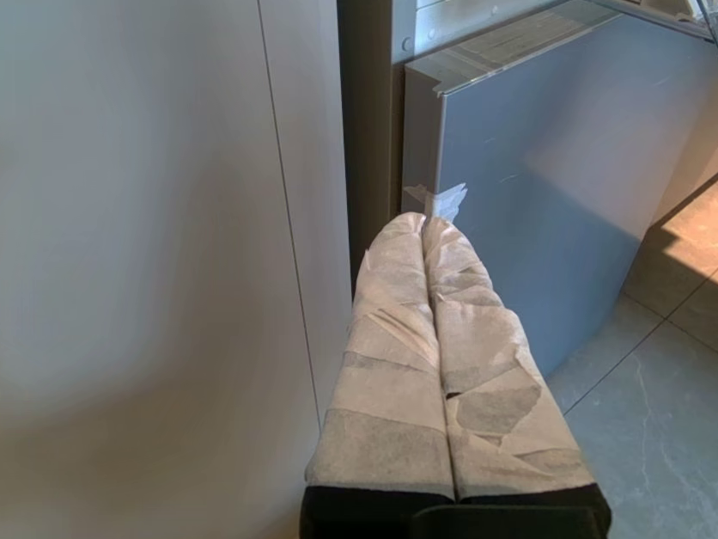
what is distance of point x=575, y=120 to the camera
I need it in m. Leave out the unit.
0.584

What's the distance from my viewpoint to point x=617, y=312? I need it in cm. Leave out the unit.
125.8

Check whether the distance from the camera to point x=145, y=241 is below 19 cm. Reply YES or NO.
NO

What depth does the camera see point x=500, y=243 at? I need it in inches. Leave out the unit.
24.5

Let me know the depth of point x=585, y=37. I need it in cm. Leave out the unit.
50.3

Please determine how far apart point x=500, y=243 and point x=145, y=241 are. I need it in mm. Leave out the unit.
375

